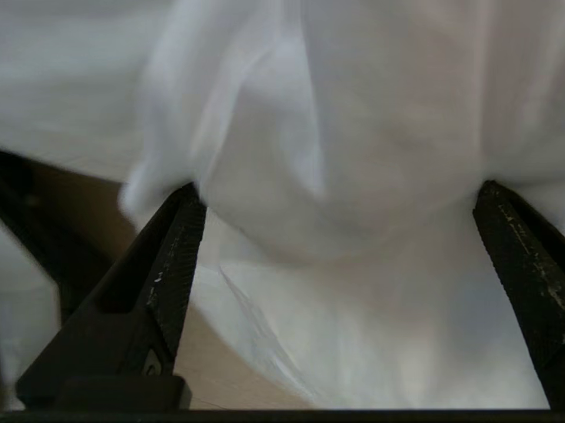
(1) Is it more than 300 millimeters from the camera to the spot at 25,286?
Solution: Yes.
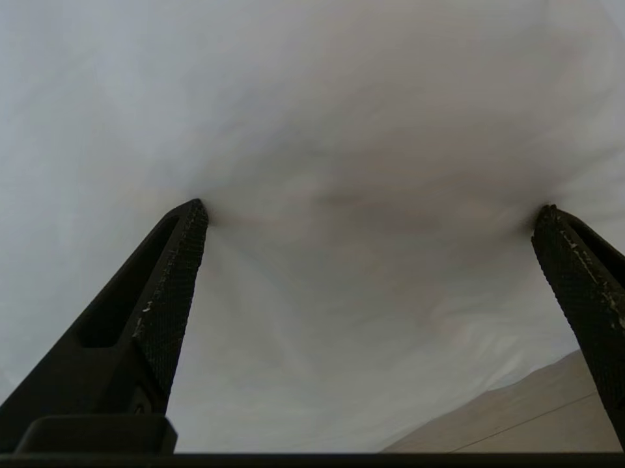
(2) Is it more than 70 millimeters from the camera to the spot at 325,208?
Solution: Yes.
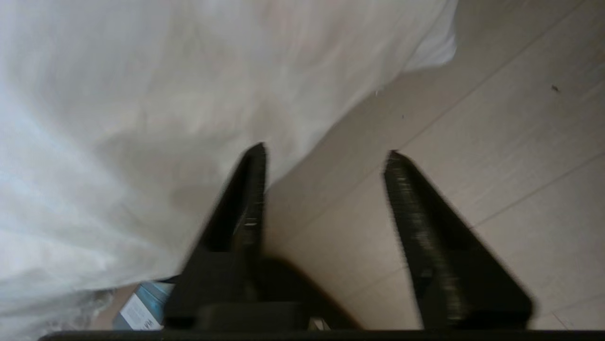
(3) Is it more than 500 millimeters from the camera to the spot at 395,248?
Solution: Yes.
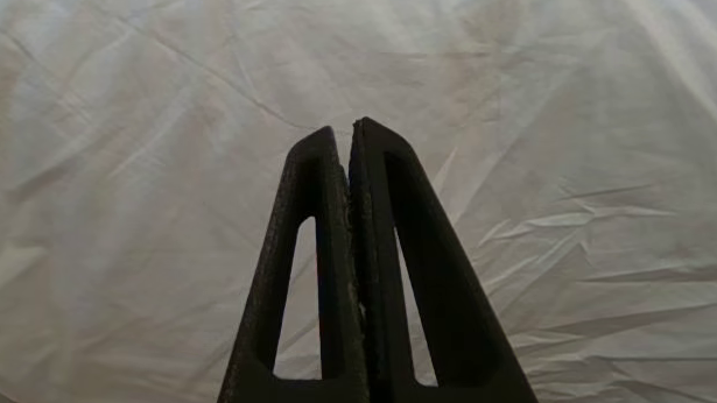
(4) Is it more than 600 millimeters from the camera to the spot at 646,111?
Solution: No.
